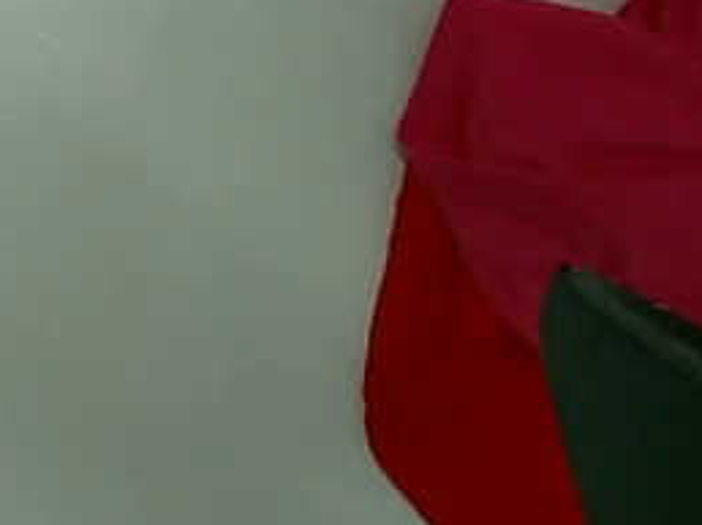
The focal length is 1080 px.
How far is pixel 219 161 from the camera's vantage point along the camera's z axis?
1.330 feet

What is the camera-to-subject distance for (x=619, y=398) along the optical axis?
12.3cm

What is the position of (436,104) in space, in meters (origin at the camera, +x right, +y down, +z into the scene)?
(0.032, -0.060, 0.409)

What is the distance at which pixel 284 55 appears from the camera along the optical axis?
40.5 centimetres

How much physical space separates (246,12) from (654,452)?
314 millimetres

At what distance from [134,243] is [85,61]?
0.071 meters

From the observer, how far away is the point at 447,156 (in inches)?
15.83

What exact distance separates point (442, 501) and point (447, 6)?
0.198 m

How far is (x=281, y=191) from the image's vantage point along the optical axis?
41.4cm

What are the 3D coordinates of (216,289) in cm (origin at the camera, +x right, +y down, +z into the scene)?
(-5.2, 1.0, 41.4)

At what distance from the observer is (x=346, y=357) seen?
0.434m

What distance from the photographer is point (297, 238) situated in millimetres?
420

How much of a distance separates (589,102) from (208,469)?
0.659ft

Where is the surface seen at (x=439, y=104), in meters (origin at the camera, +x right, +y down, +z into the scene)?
(0.033, -0.060, 0.409)

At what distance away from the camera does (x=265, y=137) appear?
40.9cm

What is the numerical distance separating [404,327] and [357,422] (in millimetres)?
43

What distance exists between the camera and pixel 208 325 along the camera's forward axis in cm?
41.6
